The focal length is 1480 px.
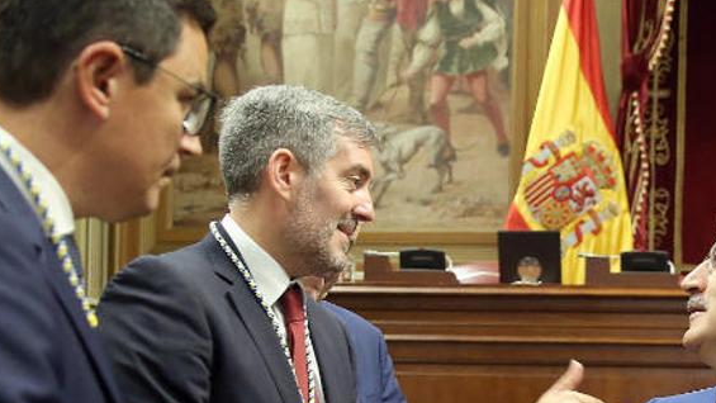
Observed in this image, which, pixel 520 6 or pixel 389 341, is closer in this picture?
pixel 389 341

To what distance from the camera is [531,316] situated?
608 cm

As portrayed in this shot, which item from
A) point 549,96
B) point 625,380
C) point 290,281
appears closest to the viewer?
point 290,281

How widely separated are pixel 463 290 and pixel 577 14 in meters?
3.45

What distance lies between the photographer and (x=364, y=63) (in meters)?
9.81

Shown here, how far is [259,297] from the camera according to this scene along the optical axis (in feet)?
8.42

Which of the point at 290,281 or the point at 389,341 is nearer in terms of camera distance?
the point at 290,281

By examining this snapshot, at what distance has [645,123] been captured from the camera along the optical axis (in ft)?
30.7

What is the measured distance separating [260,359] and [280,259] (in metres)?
0.32

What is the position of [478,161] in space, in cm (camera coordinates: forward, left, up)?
(962, -78, 26)

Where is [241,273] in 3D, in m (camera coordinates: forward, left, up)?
(2.60, 0.21, -0.13)

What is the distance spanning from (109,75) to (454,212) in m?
8.15

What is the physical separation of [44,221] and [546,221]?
717 centimetres

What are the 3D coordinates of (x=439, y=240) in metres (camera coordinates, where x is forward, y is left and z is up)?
(9.58, -0.53, -0.25)

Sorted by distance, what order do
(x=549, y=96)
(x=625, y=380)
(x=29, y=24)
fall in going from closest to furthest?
(x=29, y=24), (x=625, y=380), (x=549, y=96)

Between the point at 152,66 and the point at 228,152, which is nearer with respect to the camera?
the point at 152,66

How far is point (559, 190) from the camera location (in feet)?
28.3

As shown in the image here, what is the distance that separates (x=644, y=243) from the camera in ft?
28.8

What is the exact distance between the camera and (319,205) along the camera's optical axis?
9.03 feet

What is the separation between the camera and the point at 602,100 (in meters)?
8.96

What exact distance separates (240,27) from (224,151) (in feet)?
23.8

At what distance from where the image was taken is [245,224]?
8.94 feet

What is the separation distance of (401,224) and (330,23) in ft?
4.71
